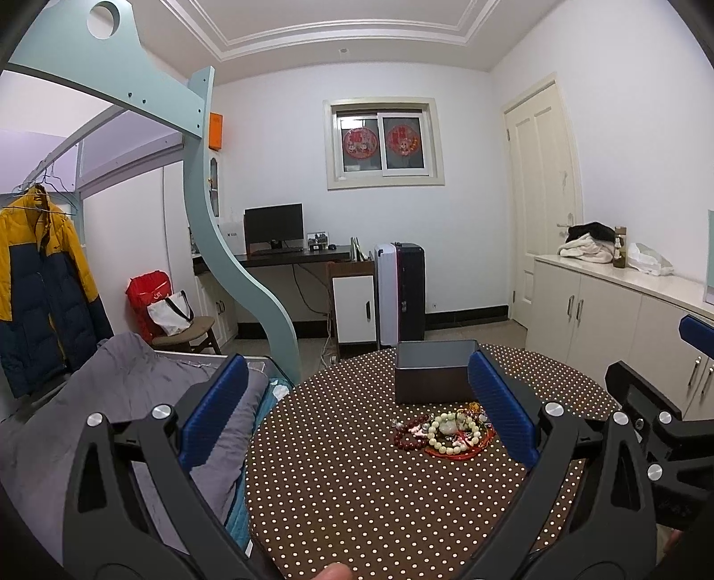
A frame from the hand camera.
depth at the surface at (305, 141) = 2.1m.
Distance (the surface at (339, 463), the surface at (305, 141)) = 2.4m.
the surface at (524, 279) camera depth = 2.1m.
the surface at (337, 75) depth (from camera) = 2.0m.
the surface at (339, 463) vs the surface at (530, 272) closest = The surface at (339, 463).
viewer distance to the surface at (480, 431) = 0.3m.
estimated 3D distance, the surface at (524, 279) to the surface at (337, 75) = 2.5m.
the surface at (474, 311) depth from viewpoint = 2.4m.
